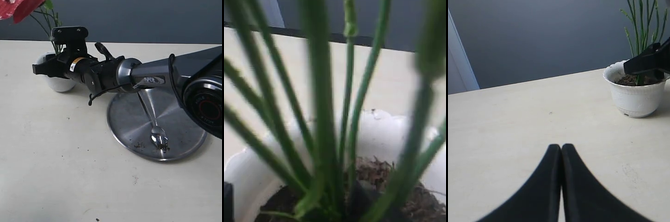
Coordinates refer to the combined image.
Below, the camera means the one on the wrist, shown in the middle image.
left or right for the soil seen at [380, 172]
right
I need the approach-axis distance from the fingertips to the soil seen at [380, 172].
roughly 4.0 centimetres
